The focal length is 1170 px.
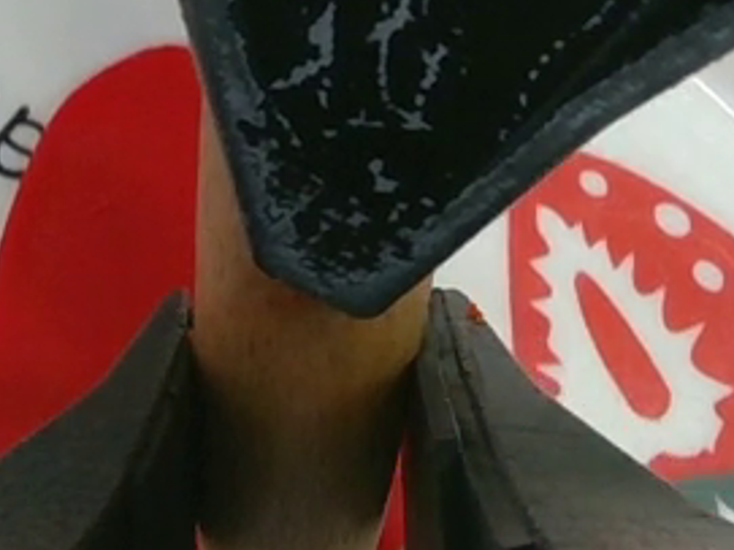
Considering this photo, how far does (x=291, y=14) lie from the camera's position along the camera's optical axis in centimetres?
7.4

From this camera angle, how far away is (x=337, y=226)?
0.088 metres

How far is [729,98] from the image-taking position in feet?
0.622

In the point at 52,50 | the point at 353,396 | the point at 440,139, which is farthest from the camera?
the point at 52,50

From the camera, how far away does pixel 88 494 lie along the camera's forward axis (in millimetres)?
86

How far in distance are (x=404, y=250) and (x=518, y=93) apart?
17mm

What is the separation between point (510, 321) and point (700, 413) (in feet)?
0.111

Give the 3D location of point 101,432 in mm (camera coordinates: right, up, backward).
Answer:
(-23, -13, -100)

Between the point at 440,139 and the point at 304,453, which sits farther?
the point at 304,453

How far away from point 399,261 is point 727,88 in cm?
11.8

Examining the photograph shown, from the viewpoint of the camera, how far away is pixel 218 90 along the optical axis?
79mm

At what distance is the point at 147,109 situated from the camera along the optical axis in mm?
186

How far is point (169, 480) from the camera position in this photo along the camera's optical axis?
91mm

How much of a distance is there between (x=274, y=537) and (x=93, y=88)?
0.295 ft

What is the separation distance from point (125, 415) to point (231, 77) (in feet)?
0.126

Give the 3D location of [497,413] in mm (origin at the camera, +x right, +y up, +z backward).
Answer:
(12, -12, -109)

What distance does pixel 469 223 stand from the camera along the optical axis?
3.44 inches

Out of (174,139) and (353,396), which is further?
(174,139)

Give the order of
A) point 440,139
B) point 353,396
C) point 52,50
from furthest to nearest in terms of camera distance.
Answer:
point 52,50 → point 353,396 → point 440,139

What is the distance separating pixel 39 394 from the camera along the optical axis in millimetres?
188

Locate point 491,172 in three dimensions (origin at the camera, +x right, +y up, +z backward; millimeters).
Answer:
(9, 7, -83)

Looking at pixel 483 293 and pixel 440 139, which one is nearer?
pixel 440 139
